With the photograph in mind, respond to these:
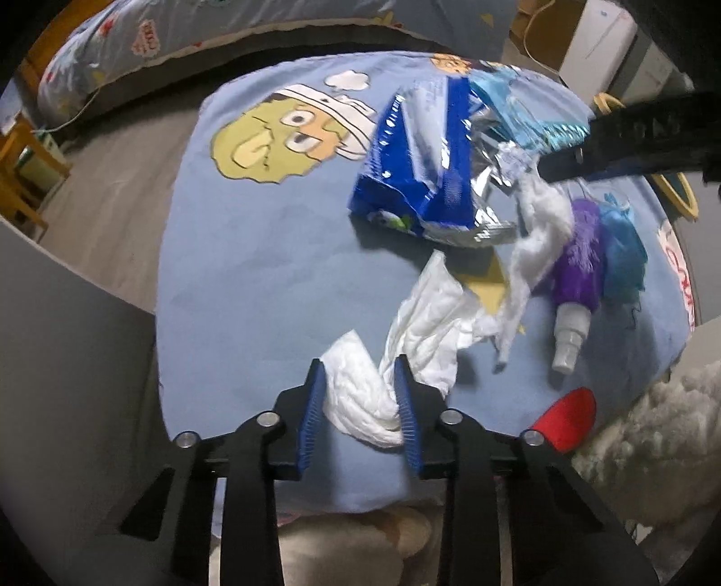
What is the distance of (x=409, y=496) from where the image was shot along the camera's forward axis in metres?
0.110

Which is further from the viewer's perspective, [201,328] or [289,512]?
[201,328]

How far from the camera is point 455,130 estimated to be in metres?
0.133

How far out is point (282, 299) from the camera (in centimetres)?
14.4

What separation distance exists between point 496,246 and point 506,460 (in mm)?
131

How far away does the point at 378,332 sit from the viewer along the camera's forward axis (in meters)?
0.139

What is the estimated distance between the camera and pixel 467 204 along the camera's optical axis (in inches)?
5.01

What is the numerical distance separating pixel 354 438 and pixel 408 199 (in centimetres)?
12.0

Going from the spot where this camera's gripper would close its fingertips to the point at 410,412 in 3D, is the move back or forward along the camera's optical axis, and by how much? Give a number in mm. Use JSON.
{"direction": "back", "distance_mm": 46}

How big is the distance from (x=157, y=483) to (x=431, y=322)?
12.2 cm

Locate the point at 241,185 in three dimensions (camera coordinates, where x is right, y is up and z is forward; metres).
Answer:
(-0.083, 0.078, 0.170)

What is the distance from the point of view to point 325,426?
0.398 ft

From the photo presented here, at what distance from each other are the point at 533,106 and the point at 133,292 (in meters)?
0.688

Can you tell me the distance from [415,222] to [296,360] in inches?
3.57

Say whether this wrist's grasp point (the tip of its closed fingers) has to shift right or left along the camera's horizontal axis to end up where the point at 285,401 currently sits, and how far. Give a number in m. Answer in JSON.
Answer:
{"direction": "left", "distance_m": 0.026}

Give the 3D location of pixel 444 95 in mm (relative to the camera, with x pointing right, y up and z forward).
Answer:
(55, 133, 142)

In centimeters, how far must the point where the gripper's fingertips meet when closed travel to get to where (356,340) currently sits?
1.5

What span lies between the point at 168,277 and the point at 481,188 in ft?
0.705

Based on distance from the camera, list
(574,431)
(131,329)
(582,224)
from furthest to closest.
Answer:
(131,329) > (582,224) > (574,431)

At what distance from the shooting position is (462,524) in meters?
0.041

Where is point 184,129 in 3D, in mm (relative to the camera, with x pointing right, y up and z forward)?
(-477, 457, 537)

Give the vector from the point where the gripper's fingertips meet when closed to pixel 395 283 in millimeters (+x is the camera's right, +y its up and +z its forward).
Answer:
(19, 42, 18)

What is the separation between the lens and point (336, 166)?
177 mm

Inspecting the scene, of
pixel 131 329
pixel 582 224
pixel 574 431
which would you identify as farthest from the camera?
pixel 131 329

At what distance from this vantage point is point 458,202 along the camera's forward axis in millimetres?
128

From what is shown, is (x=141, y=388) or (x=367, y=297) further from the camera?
(x=141, y=388)

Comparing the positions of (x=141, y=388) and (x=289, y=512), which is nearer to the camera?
(x=289, y=512)
